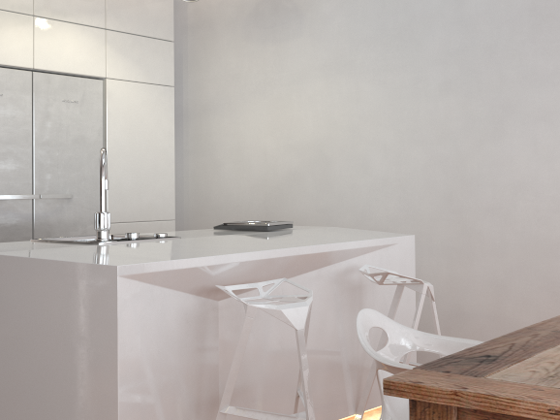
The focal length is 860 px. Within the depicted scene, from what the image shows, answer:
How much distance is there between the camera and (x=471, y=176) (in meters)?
4.89

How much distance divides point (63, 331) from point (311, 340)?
133 centimetres

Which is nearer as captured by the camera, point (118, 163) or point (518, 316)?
point (518, 316)

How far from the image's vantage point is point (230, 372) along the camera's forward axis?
3.15 metres

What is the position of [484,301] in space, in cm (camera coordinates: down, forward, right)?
(50, 487, 113)

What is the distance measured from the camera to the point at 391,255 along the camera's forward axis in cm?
437

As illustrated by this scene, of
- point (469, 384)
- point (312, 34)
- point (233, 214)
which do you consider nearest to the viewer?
point (469, 384)

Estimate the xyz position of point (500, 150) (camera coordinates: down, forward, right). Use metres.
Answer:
(-0.33, 4.79, 1.21)

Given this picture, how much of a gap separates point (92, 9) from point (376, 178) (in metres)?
2.04

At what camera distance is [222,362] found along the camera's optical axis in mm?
3454

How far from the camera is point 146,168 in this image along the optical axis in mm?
5636

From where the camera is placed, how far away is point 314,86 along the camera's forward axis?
18.0ft

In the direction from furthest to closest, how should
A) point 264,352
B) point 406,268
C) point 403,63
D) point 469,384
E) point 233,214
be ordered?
point 233,214
point 403,63
point 406,268
point 264,352
point 469,384

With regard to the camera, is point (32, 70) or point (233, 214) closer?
point (32, 70)

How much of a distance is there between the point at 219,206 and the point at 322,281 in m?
2.15

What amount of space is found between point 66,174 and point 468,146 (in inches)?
92.7

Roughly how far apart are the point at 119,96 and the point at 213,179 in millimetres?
950

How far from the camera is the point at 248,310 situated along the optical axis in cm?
311

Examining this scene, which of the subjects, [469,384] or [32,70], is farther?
[32,70]

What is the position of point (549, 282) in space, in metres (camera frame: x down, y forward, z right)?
(0.38, 4.66, 1.42)

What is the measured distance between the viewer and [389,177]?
17.0 ft

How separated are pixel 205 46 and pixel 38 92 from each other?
1.48m

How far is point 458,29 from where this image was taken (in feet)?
16.1
